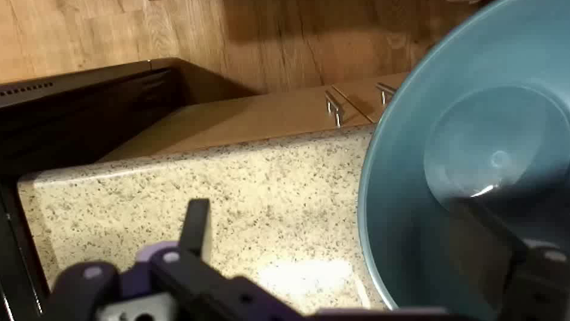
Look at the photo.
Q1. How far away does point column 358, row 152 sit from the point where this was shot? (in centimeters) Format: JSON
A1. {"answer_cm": 43.4}

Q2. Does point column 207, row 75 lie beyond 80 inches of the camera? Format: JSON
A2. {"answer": false}

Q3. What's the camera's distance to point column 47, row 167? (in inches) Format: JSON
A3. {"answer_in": 20.2}

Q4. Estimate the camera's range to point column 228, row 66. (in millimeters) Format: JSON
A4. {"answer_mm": 1239}

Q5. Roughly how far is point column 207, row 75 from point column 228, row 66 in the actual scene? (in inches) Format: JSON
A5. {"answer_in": 2.6}

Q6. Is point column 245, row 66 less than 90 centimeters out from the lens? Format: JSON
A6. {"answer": false}

